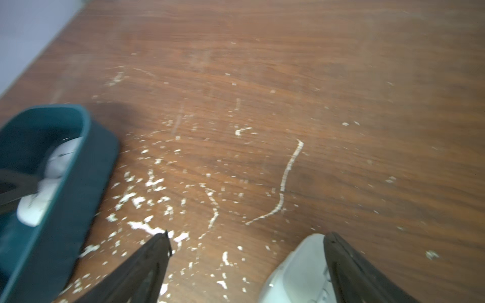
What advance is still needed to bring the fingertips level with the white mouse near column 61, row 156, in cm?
It's 15.5 centimeters.
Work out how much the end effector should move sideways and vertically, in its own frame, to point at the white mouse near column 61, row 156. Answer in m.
To center the white mouse near column 61, row 156 on the tool axis, the gripper moves 0.268 meters to the left and 0.033 meters down.
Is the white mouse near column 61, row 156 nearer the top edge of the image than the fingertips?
Yes.
